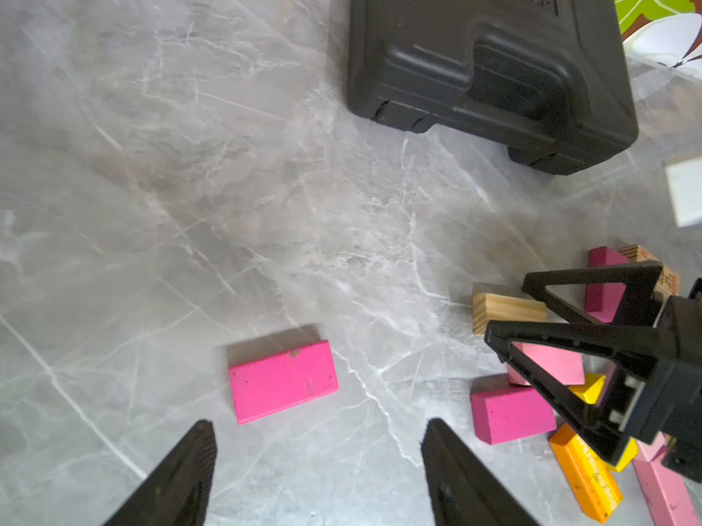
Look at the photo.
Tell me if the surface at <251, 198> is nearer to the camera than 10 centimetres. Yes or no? no
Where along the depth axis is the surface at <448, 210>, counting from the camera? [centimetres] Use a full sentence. The distance between the lens and the surface at <448, 210> is 26.8 centimetres.
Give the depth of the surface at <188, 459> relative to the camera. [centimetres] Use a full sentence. The camera is separated from the surface at <188, 459> by 7.4 centimetres.
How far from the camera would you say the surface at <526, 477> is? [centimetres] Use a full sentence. From where the picture was taken, the surface at <526, 477> is about 24.7 centimetres away.
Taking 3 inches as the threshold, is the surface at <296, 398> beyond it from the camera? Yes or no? yes
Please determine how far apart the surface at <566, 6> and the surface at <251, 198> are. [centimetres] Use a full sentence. Going straight from the surface at <566, 6> to the surface at <251, 198> covers 28.7 centimetres.
